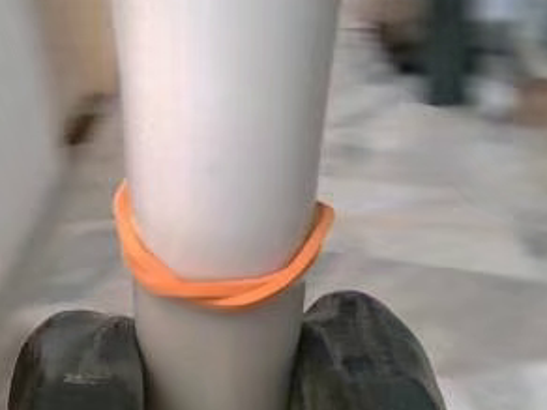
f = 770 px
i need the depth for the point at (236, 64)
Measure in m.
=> 0.069
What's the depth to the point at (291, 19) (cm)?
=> 6.9
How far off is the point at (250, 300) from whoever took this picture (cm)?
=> 7.9
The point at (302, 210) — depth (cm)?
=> 7.9
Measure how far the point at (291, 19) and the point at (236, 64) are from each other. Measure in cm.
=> 0.6
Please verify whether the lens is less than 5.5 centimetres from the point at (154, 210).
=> No
